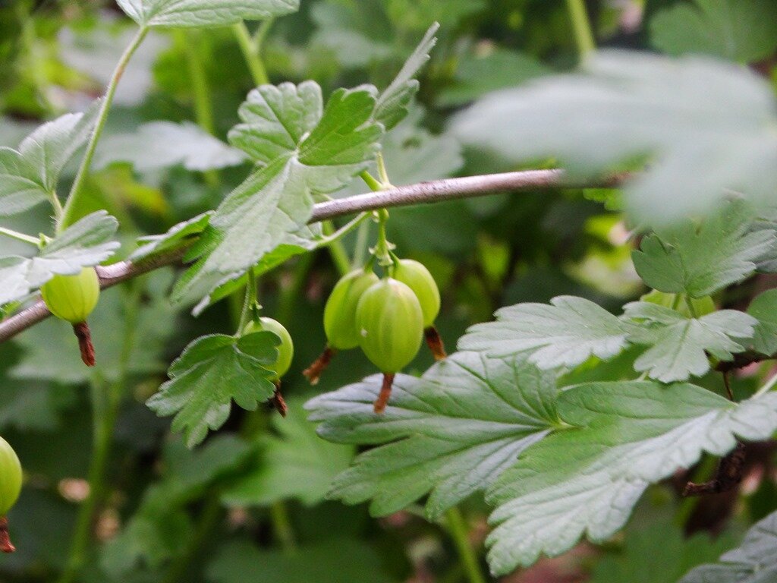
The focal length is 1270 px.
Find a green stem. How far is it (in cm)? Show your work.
Position in the image: (97, 133)
Opposite edges: (60, 231), (143, 27)
Span in the image = sqrt((143 - 60)**2 + (231 - 27)**2) = 220 px
True span ~ 3.1 cm
Depth = focal length * true span / span in the image = 1270 * 3.1 / 220 = 17.9 cm
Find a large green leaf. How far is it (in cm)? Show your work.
Position in the image: (438, 429)
Opposite edges: (337, 478), (554, 396)
Span in the image = sqrt((554 - 337)**2 + (478 - 396)**2) = 232 px
True span ~ 3.5 cm
Depth = focal length * true span / span in the image = 1270 * 3.5 / 232 = 19.2 cm
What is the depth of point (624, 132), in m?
0.12
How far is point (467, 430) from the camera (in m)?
0.19
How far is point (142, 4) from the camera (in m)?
0.19
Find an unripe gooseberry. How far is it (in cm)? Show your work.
Position in the image: (390, 324)
Opposite edges: (387, 278), (392, 371)
Span in the image = sqrt((392 - 387)**2 + (371 - 278)**2) = 93 px
True span ~ 1.3 cm
Depth = focal length * true span / span in the image = 1270 * 1.3 / 93 = 17.8 cm
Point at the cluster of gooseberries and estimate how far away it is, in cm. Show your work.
Position in the image: (382, 316)
Opposite edges: (314, 384), (412, 259)
Span in the image = sqrt((412 - 314)**2 + (384 - 259)**2) = 159 px
True span ~ 2.3 cm
Depth = focal length * true span / span in the image = 1270 * 2.3 / 159 = 18.4 cm
